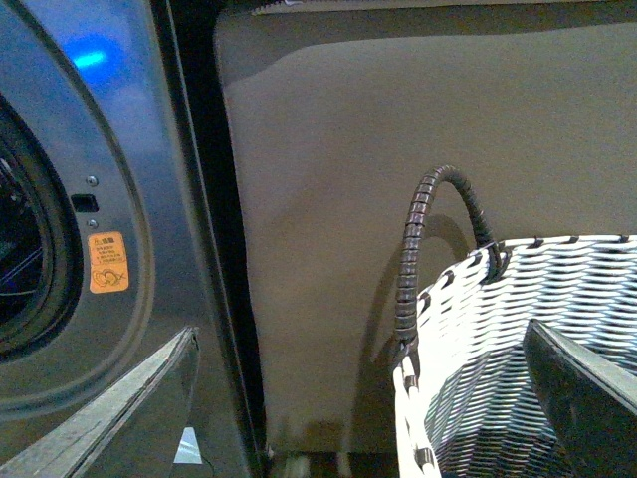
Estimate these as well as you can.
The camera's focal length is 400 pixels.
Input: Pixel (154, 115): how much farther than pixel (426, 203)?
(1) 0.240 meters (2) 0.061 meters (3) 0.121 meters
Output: (2)
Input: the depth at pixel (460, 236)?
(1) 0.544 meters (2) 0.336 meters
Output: (2)
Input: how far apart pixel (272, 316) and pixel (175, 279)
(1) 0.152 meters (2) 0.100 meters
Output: (2)
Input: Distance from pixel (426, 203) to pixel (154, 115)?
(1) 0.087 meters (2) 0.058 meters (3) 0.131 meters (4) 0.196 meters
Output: (4)
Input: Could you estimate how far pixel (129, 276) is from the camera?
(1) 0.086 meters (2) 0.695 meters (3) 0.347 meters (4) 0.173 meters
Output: (3)
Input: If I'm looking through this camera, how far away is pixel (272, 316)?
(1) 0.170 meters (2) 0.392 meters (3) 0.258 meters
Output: (2)
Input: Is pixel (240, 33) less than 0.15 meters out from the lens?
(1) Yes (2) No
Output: (2)
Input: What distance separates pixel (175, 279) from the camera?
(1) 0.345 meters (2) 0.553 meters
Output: (1)
